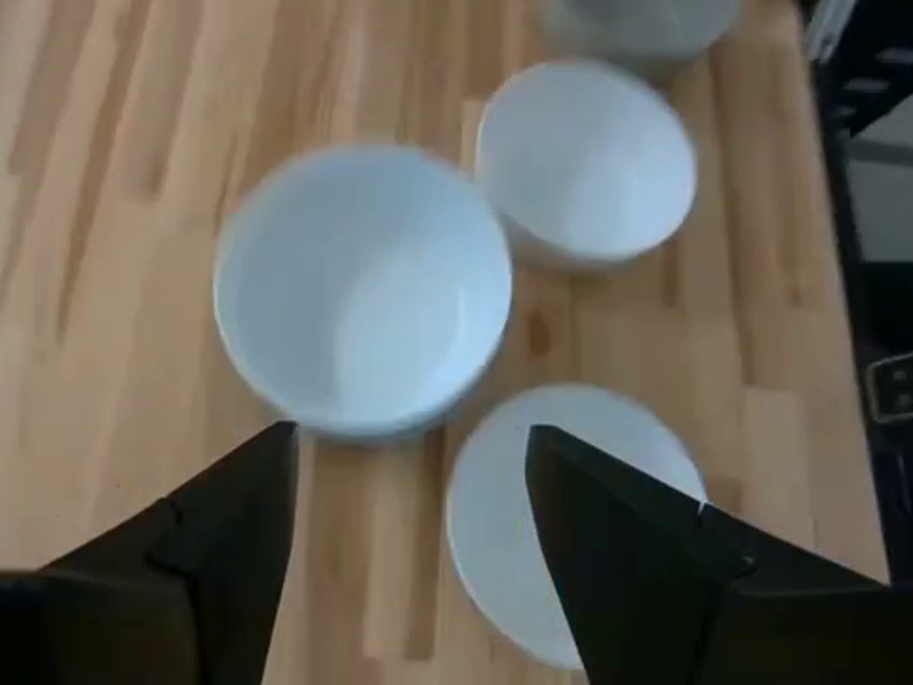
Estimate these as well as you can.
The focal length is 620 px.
Prompt: Would the white bowl at <584, 149> make it through a 30 cm-wide passage? True or false?
Response: True

